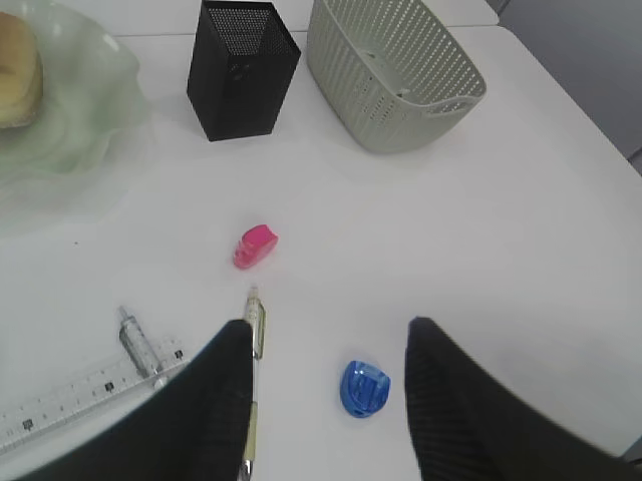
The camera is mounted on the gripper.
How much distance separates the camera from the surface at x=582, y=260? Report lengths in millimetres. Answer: Around 607 millimetres.
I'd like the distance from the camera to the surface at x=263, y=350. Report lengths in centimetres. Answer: Around 40.0 centimetres.
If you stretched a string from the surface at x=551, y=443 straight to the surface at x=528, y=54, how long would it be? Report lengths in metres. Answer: Around 0.921 metres.
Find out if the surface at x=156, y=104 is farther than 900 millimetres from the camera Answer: No.
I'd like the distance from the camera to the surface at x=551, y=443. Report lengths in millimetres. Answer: Around 69 millimetres.
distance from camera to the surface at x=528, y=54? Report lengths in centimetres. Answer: Around 86.6 centimetres.
